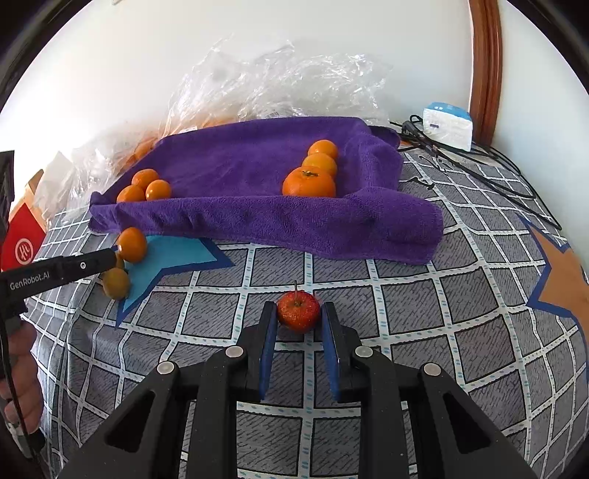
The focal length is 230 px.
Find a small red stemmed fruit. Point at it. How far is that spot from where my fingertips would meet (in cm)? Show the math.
Where the fingertips would meet: at (300, 313), depth ≈ 12.9 cm
Small red stemmed fruit: at (298, 309), depth ≈ 10.9 cm
Ahead = object depth - fingertip depth = 10.9 - 12.9 = -2.0 cm
Right of the fingertips ≈ -0.1 cm
Down from the fingertips ≈ -0.8 cm
Straight-line distance = sqrt(ahead^2 + right^2 + down^2) = sqrt((-2.0)^2 + (-0.1)^2 + (-0.8)^2) = 2.2 cm
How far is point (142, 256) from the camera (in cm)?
17.2
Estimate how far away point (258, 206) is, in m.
0.152
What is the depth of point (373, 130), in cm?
26.5
